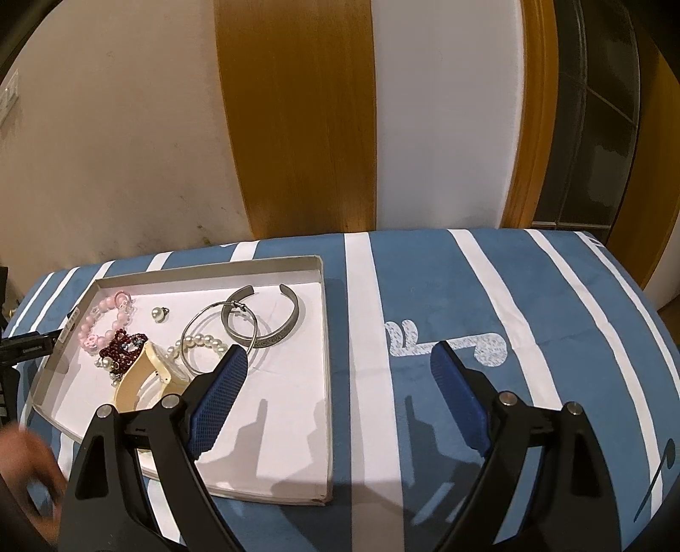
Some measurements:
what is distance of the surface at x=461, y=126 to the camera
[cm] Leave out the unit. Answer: 25.1
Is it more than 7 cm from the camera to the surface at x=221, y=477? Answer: Yes.
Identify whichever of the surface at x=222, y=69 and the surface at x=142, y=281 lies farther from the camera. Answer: surface at x=142, y=281
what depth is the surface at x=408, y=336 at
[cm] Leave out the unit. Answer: 19.3
